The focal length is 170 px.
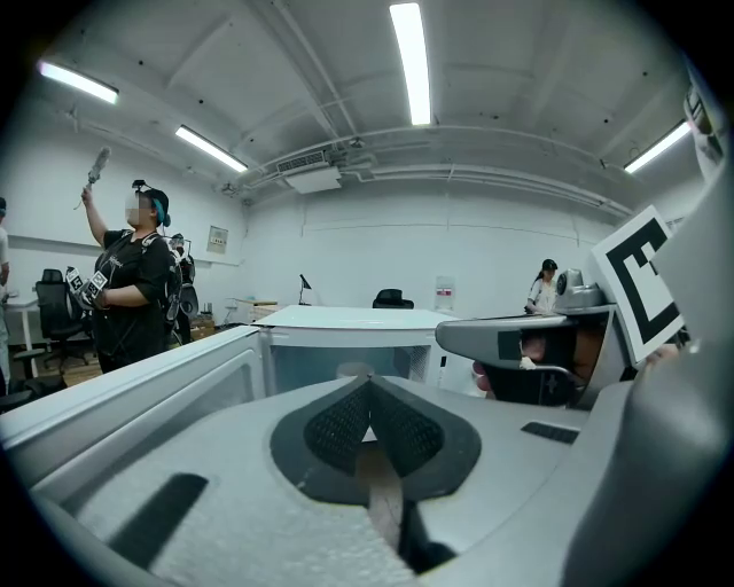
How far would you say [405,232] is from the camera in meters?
2.61

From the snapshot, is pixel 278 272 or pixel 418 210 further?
pixel 278 272

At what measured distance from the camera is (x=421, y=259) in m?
2.55

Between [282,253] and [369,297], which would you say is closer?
[369,297]

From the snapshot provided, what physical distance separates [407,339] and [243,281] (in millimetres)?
4289

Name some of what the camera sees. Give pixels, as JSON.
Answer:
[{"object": "pale blob", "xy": [350, 372]}]

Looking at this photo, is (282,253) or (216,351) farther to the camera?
(282,253)

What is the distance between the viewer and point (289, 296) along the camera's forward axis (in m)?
3.14

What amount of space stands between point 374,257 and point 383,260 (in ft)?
0.53

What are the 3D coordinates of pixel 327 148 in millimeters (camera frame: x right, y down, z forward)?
(-624, -2241, 2212)

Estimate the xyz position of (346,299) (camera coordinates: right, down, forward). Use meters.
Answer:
(-0.341, 0.134, 2.846)

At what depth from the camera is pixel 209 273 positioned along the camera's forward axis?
278.1cm

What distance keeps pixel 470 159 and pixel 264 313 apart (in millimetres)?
4052

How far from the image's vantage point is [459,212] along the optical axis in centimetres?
238.7

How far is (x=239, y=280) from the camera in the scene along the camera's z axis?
3.51 metres

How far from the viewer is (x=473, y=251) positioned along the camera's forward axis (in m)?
2.34

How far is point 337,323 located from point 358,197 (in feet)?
10.04

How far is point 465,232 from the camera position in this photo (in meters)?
2.37
